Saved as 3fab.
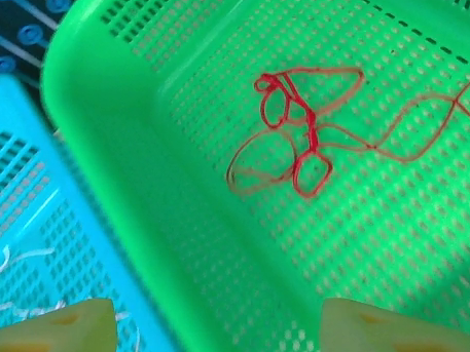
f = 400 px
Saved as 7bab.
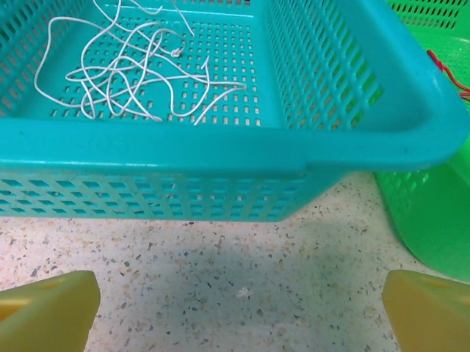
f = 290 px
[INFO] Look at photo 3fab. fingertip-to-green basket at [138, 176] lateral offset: 4.9 cm left.
